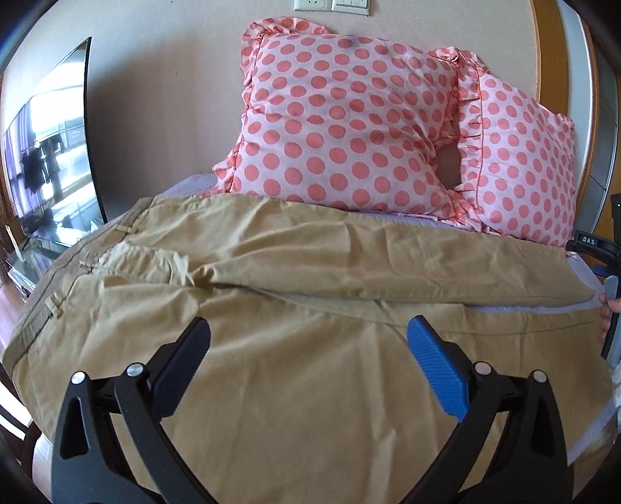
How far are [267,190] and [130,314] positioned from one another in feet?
0.893

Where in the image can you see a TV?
(51,147)

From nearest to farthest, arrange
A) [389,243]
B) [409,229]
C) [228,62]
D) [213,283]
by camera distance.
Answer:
[213,283] → [389,243] → [409,229] → [228,62]

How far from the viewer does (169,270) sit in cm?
21.7

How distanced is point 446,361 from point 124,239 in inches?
15.21

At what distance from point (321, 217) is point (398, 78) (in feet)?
1.036

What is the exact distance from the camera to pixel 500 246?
0.318 meters

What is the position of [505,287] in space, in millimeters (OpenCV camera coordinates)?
(240, 42, 218)

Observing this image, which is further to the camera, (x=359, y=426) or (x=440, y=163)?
(x=440, y=163)

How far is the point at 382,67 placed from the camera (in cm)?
33.1

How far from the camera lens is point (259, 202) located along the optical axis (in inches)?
14.12

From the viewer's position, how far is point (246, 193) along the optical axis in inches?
14.91

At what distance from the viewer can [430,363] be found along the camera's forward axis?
8.3 centimetres

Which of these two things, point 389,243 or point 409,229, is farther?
point 409,229

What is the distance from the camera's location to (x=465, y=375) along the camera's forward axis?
61 millimetres

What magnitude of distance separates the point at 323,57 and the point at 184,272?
16.96 inches

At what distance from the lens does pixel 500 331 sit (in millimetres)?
185

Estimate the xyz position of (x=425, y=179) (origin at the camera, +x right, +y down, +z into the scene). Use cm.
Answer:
(20.7, -13.2, 37.8)
